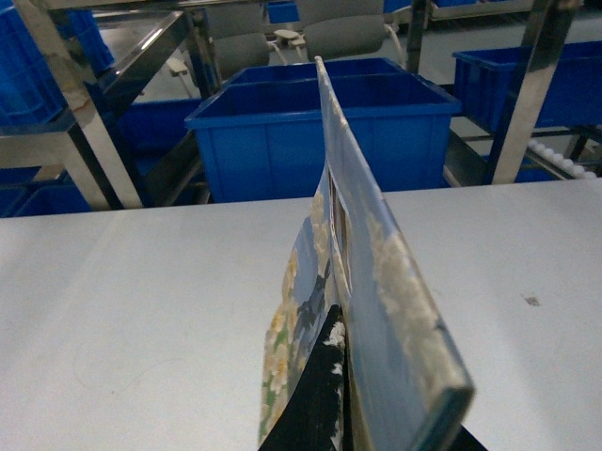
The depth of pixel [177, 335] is 46 cm.
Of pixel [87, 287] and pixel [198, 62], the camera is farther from pixel [198, 62].
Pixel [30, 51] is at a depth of 62 cm.
